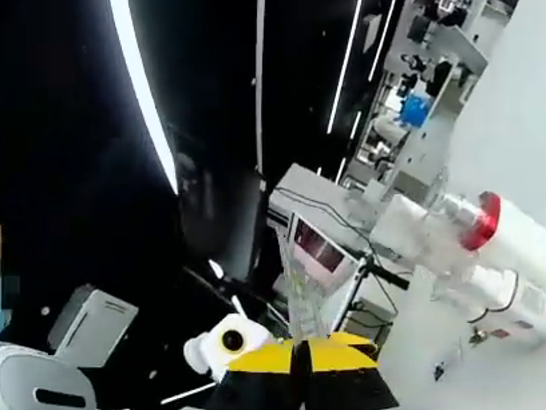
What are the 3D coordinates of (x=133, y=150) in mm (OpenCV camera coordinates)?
(-1223, -474, 2221)

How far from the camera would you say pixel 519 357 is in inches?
6.00

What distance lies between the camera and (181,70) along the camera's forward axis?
7.492 ft

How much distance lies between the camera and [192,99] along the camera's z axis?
2600 mm

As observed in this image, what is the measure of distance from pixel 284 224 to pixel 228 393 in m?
0.91

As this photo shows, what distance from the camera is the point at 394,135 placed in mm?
4234

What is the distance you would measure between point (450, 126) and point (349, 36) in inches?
122.19

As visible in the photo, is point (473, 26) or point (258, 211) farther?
point (473, 26)

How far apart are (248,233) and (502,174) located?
694mm

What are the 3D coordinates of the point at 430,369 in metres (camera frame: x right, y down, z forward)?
(0.217, 0.232, 0.304)

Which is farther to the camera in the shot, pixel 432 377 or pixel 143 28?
pixel 143 28

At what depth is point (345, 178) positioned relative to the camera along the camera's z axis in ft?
18.57

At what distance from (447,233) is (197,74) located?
2.76 m

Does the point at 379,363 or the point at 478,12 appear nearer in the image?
the point at 379,363

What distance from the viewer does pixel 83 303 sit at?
6.639ft

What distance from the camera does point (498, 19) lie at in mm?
1314

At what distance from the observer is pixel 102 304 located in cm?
222.6
